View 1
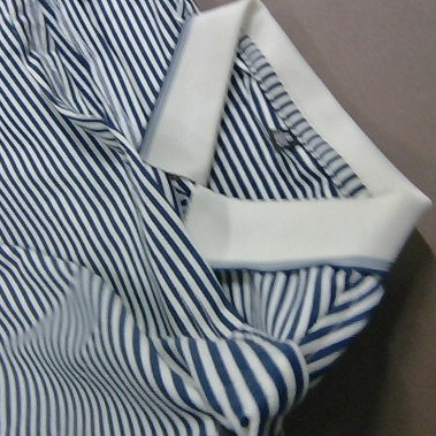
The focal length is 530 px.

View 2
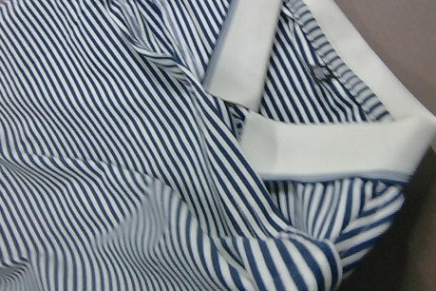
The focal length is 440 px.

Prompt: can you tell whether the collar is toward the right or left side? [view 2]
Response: Right.

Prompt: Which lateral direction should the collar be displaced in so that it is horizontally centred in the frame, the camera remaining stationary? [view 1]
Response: Left.

